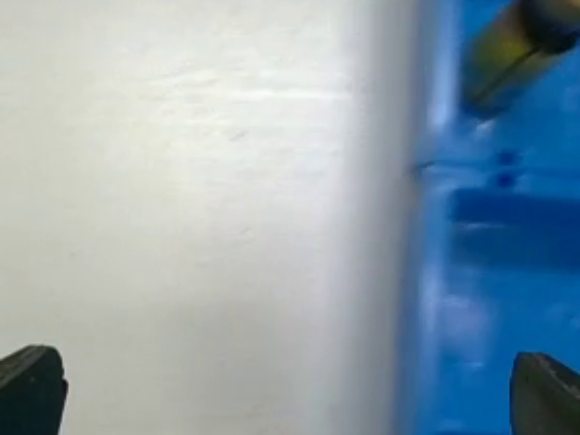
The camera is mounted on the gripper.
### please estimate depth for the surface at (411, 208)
47.9 cm.

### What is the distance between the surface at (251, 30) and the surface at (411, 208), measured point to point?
13.9 cm.

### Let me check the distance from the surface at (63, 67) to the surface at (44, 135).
4.1 cm.

